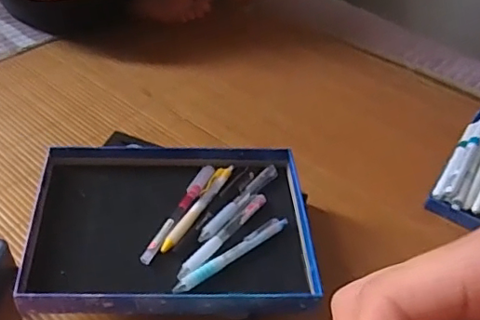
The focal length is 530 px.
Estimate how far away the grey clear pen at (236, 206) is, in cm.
55.7
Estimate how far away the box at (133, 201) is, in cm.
53.9
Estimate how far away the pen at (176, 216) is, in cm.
54.8
